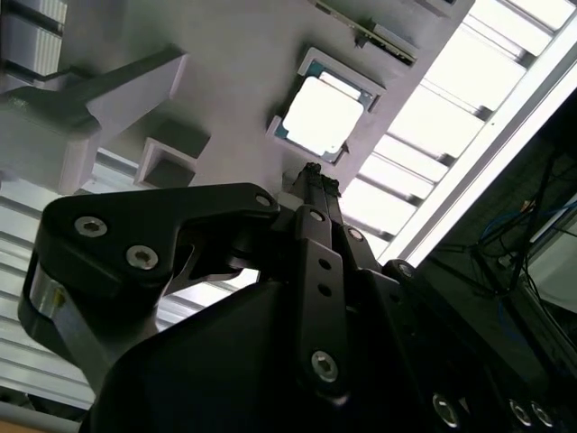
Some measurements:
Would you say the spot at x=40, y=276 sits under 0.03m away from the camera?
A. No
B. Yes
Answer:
A
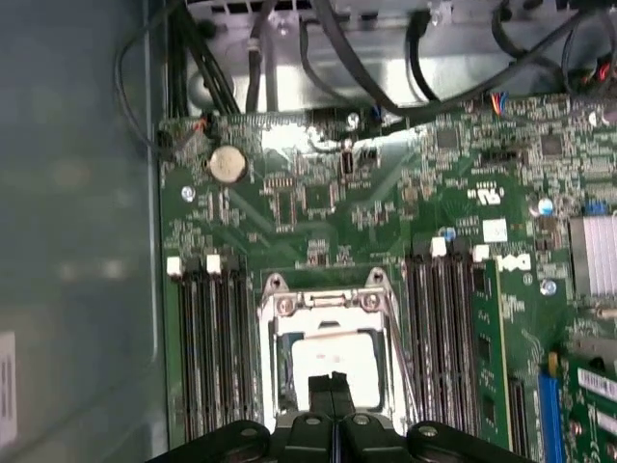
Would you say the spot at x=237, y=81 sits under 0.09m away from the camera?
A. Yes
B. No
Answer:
B
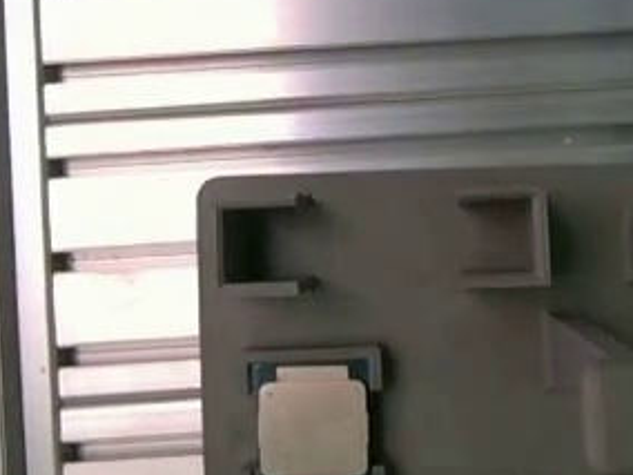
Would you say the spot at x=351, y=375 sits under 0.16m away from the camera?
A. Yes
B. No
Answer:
B
